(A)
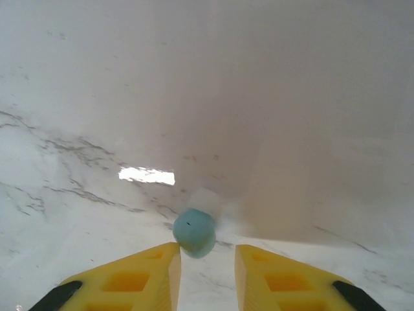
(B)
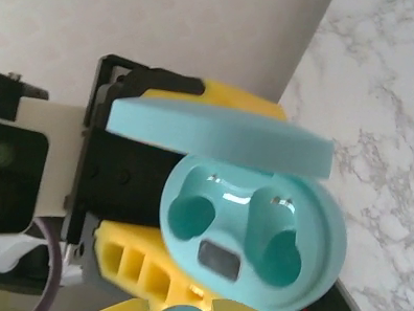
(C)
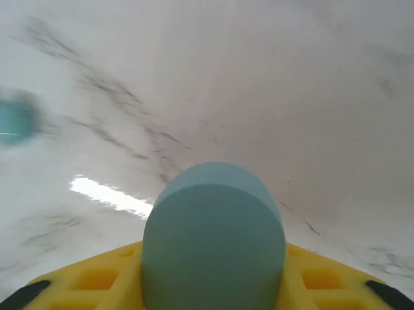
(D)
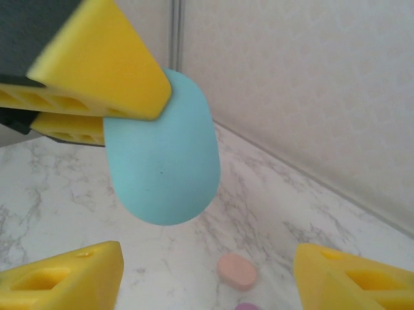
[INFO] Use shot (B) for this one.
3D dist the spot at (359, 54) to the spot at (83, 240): 49.5 centimetres
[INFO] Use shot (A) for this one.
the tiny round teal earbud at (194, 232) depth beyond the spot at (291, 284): 2.5 centimetres
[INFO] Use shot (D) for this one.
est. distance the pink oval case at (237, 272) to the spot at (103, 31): 37.3 centimetres
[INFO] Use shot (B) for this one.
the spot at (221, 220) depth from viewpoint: 11.7 centimetres
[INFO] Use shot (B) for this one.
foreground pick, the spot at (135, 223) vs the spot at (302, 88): The spot at (135, 223)
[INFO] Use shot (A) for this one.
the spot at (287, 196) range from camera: 9.1 centimetres
